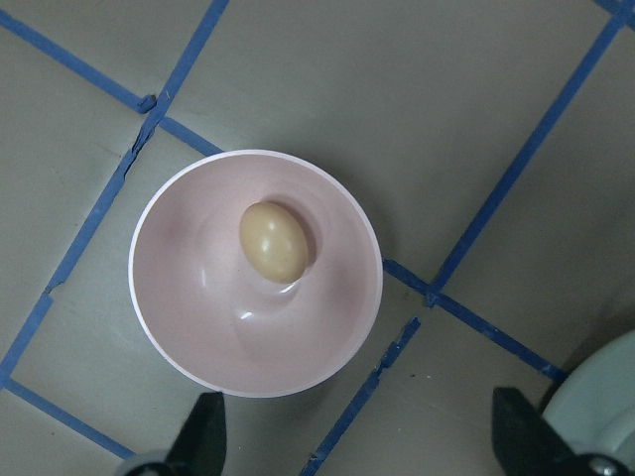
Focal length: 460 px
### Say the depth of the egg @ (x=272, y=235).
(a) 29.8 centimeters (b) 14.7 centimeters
(a)

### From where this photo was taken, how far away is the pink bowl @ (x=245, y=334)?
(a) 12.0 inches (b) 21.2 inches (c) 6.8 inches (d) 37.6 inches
(a)

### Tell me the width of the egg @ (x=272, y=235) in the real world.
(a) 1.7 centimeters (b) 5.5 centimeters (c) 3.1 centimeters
(b)

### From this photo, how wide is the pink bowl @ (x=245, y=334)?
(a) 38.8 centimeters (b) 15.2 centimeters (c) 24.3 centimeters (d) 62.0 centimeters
(b)

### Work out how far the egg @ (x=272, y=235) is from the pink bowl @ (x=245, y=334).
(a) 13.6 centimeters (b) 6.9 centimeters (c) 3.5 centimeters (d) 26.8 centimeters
(b)

